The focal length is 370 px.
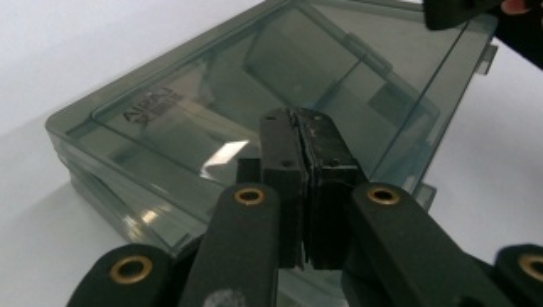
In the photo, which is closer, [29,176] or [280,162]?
[280,162]

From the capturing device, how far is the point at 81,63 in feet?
0.699

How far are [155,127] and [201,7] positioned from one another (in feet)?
0.439

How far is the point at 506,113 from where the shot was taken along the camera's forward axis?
35.8cm

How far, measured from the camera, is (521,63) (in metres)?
0.427

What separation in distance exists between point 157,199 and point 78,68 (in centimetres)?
10.7

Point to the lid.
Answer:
(235, 85)

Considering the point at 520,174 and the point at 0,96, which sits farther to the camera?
the point at 520,174

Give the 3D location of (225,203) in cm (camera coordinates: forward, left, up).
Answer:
(7.3, 0.9, -1.0)

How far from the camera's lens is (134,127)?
0.187 meters

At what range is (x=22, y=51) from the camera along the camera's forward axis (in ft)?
0.663

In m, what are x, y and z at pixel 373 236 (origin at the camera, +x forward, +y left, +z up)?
(0.066, -0.018, -0.015)

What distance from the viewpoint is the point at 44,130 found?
18.4cm

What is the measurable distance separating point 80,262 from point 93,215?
22mm

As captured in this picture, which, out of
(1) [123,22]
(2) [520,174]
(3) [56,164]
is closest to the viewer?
(3) [56,164]

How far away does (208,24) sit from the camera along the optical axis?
272mm

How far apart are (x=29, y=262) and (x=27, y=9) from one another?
16.1 cm

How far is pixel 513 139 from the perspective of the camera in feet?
1.115
